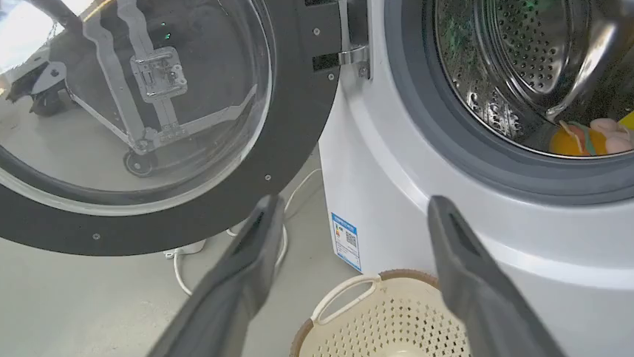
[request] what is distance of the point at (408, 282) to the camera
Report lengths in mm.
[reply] 516mm, roughly.
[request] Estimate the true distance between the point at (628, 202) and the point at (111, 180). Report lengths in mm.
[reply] They're about 481mm apart.
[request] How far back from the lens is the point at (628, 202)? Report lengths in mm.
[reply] Around 292mm.
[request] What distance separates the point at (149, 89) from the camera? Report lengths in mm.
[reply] 352mm or so.
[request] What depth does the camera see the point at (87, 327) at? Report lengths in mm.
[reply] That's 716mm.
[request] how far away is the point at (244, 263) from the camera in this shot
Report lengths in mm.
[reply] Approximately 87mm.
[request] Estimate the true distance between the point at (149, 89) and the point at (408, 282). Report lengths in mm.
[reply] I'd say 407mm.
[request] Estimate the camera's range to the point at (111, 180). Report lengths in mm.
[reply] Close to 371mm.
